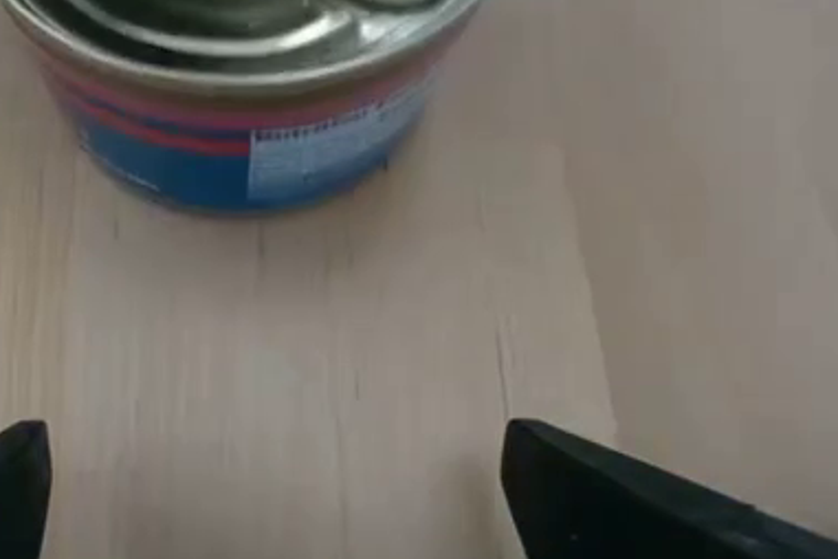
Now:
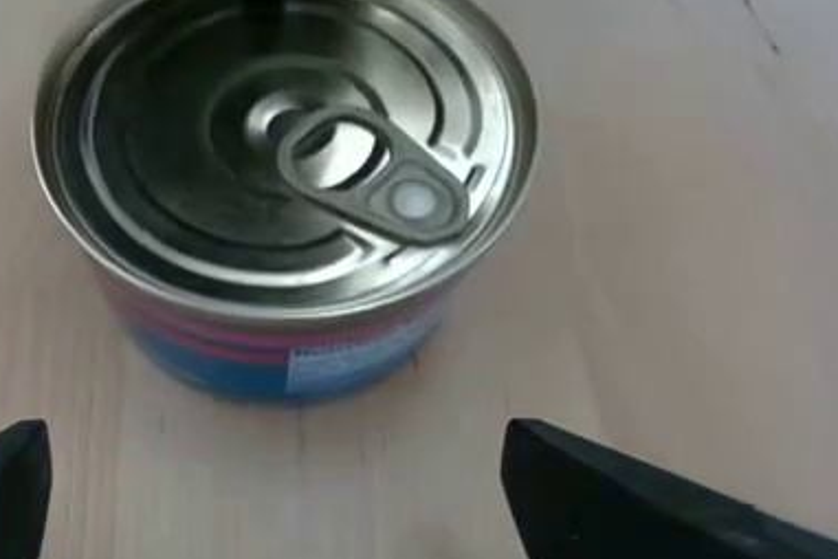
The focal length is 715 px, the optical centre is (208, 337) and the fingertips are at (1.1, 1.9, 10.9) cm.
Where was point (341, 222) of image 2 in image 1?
out of view
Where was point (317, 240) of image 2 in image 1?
[280, 5]
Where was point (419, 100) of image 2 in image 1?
out of view
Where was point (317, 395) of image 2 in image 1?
[282, 204]
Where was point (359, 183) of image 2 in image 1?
out of view
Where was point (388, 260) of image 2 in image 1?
[359, 27]
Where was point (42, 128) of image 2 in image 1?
out of view
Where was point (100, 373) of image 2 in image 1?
[48, 190]
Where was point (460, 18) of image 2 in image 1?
out of view
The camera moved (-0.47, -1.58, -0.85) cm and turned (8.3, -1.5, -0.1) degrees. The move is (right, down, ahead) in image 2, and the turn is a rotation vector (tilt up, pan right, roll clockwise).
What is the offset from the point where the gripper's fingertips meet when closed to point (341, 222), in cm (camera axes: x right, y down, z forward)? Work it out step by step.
Same point in image 1: out of view, so can't triangulate
Depth by eye ≈ 12.1 cm
Right of the camera = (x - centre x) · depth / focal length = (341 - 208) · 12.1 / 715 = 2.3 cm
Down from the camera = (y - centre y) · depth / focal length = (222 - 337) · 12.1 / 715 = -1.9 cm
Offset = (right, down, depth) - fingertips = (2.3, -1.9, 12.1) - (1.1, 1.9, 10.9) = (1.2, -3.8, 1.2) cm
If I closed now, would that point be between the fingertips? no
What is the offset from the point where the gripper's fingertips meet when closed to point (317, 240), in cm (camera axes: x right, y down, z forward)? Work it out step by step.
Same point in image 1: (280, 5)
Lens distortion: small
Without the rotation = (280, 5) rotated by (-8.3, 1.5, 0.1) degrees = (295, 123)
Parallax in y = 123 - 240 = -117 px
Pixels from centre = 123 - 337 = -214 px
Depth = (focal length · move down - pixels from centre · move ahead) / parallax = (715 · (-1.58) - (-214) · (-0.85)) / (-117) = (-1129.7 - 181.9) / (-117) = -1311.6 / (-117) = 11.2 cm
Right of the camera = (x - centre x) · depth / focal length = (317 - 208) · 11.2 / 715 = 1.7 cm
Down from the camera = (y - centre y) · depth / focal length = (240 - 337) · 11.2 / 715 = -1.5 cm
Offset = (right, down, depth) - fingertips = (1.7, -1.5, 11.2) - (1.1, 1.9, 10.9) = (0.6, -3.4, 0.3) cm
If I closed now, would that point be between the fingertips? no
